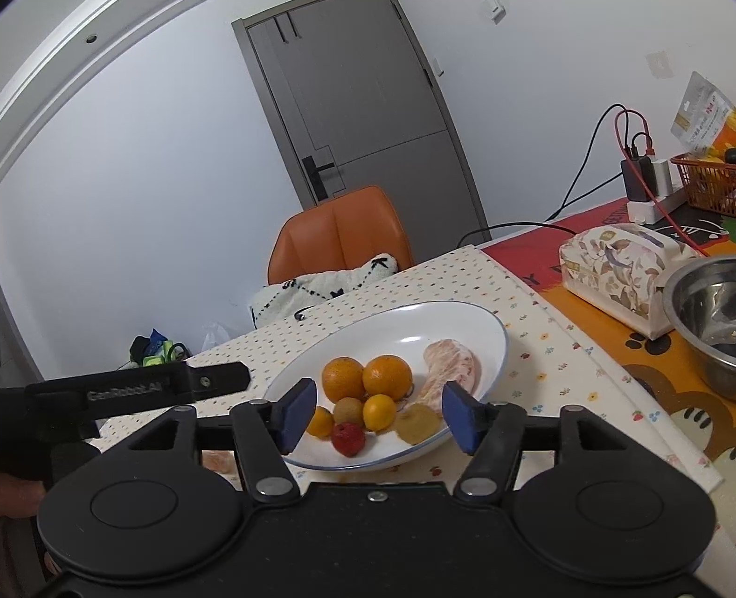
From this vantage point, how far off is pixel (104, 177)? Report lengths in metres. Just the number. 1.58
How far is pixel (570, 295) from me, looking through this camera? Report lengths in metres. Just the number. 0.32
closer one? pixel (107, 356) / pixel (191, 96) pixel (191, 96)
If I'm looking through this camera, how far away is pixel (183, 208)? Report lengths in metres. Just the number. 1.69
What's the spatial distance between pixel (375, 481) and pixel (191, 96)? Report lengths in metres. Just the number. 2.04
Estimate depth: pixel (375, 481). Report lengths in metres. Just the number. 0.21
